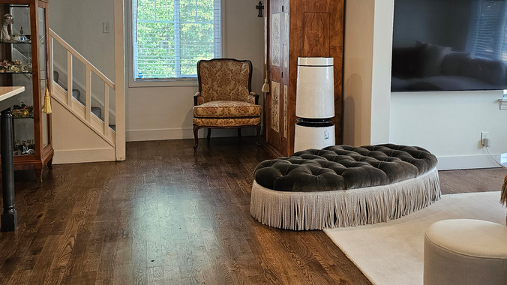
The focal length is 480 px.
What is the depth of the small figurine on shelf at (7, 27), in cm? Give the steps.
Opposite edges: (8, 13), (5, 42)
True span ≈ 26.8 cm
Span in pixels = sqrt((8 - 5)^2 + (42 - 13)^2) = 29 px
Distance from the camera = focal length * true span / span in pixels = 480 * 26.8 / 29 = 443.6 cm
